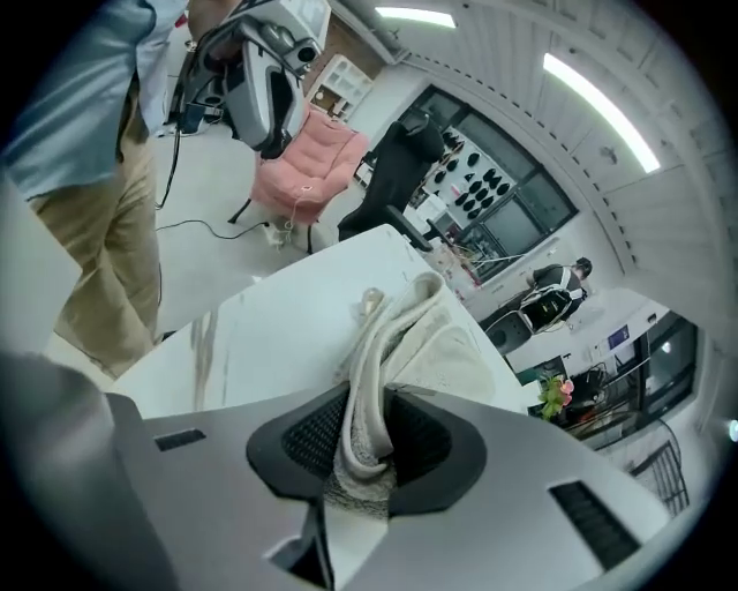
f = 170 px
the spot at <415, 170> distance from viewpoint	0.85 m
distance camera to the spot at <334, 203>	1.87 m
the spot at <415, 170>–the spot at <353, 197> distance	1.65 m
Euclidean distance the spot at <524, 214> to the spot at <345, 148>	2.86 m
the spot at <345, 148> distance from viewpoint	1.08 m
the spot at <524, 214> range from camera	2.10 m
